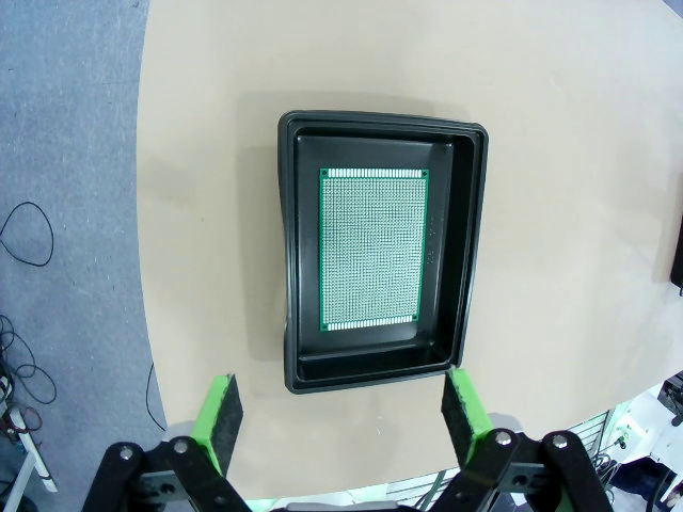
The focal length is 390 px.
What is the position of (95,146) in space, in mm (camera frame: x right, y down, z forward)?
(-713, -332, 922)

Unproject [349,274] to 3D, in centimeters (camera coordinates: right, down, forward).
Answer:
(0.5, 0.9, 27.3)

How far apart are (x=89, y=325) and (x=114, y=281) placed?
19.8 cm

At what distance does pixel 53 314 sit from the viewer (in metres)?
1.02

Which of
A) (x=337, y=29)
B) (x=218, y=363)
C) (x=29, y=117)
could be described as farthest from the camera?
(x=29, y=117)

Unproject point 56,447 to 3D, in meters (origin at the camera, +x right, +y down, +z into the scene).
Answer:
(-1.193, 0.776, 1.150)

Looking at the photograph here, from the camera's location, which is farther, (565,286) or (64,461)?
(64,461)

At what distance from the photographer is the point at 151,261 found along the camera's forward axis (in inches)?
9.38

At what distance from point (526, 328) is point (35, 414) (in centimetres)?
167.3

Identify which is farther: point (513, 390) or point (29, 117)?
point (29, 117)

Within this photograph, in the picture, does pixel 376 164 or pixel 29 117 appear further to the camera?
pixel 29 117

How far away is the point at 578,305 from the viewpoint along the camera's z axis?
35.7 cm

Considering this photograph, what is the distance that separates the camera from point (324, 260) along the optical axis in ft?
0.87

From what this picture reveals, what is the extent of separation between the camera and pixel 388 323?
29.3 cm

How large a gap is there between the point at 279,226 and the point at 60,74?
1.10 m

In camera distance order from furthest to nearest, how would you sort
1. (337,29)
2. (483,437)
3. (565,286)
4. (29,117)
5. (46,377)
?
1. (46,377)
2. (29,117)
3. (565,286)
4. (337,29)
5. (483,437)

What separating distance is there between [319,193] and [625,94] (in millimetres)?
345

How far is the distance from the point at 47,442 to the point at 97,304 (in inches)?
30.01

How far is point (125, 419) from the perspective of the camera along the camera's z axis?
47.10 inches

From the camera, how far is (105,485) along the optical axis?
2.71 inches

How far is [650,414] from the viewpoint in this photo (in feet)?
2.11

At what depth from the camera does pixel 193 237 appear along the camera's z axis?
24.1cm

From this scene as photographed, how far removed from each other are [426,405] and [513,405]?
118 mm
